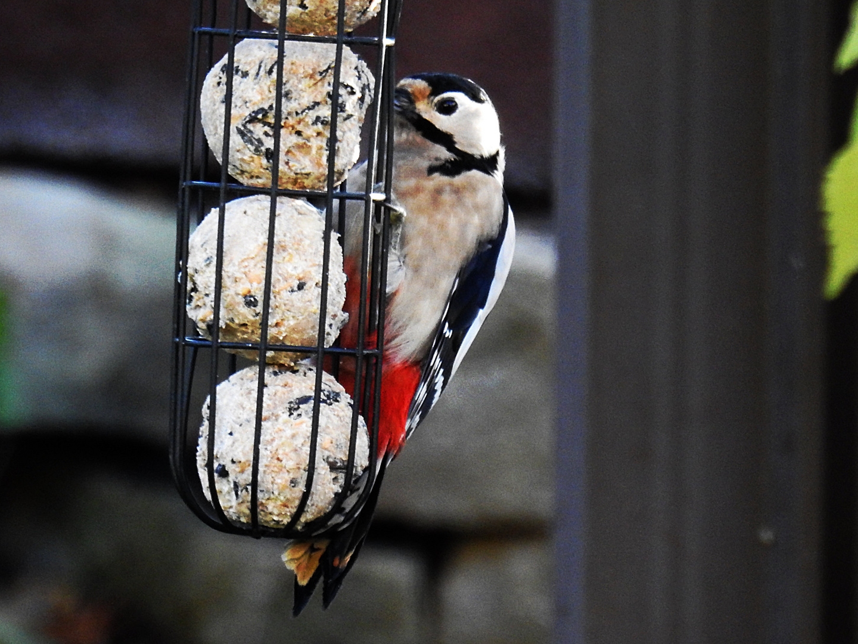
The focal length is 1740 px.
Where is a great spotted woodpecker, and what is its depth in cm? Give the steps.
Location: (423, 278)
Edge pixels: (325, 605), (472, 82)
Span in the image = √((472 - 325)² + (605 - 82)²) = 543 px
Real span ≈ 20.3 cm
Depth = focal length × real span / span in the image = 1740 × 20.3 / 543 = 65.0 cm
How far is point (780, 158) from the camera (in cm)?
59.0
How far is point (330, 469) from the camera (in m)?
0.54
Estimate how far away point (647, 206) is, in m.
0.60
